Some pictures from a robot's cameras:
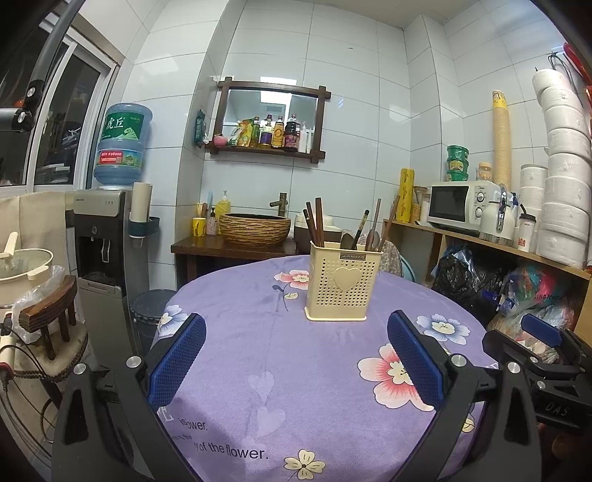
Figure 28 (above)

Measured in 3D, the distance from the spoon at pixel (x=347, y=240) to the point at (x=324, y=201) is 1.045 m.
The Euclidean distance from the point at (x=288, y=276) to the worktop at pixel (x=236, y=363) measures 0.412 m.
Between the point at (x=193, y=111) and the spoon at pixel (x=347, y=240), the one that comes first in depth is the spoon at pixel (x=347, y=240).
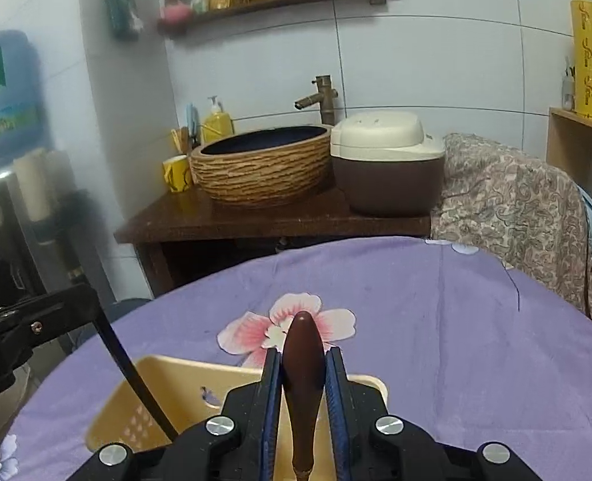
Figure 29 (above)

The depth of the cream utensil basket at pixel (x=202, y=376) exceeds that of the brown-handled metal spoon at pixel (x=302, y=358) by 0.075 m.
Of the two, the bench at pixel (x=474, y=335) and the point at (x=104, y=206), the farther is the point at (x=104, y=206).
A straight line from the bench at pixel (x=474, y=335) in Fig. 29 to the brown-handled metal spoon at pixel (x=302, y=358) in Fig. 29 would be 0.322 m long.
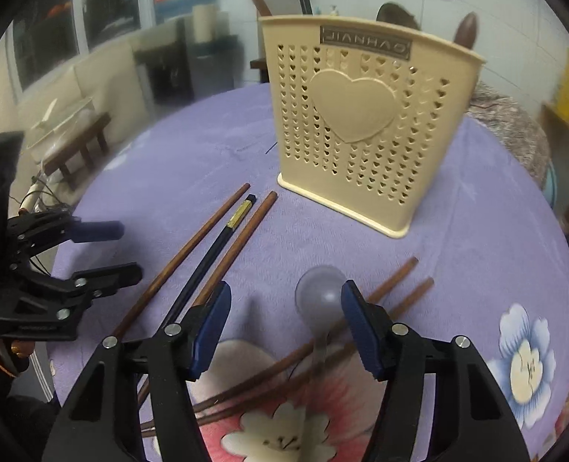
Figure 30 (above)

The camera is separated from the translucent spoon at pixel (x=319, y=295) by 0.150 m.
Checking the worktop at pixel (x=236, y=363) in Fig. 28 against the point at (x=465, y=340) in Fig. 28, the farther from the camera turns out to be the point at (x=465, y=340) in Fig. 28.
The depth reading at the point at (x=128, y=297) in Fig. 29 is 1.042 m.
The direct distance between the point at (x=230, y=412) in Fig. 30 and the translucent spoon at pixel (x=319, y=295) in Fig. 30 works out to 0.098 m.
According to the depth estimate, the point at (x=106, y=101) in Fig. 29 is 0.807 m from the camera.
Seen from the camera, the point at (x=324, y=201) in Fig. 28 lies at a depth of 1.474 m.
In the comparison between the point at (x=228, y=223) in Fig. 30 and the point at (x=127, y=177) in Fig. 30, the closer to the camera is the point at (x=228, y=223) in Fig. 30.
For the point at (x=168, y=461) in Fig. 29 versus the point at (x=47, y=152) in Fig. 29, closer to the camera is the point at (x=168, y=461) in Fig. 29.
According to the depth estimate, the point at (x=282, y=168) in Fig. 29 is 0.744 m from the camera.
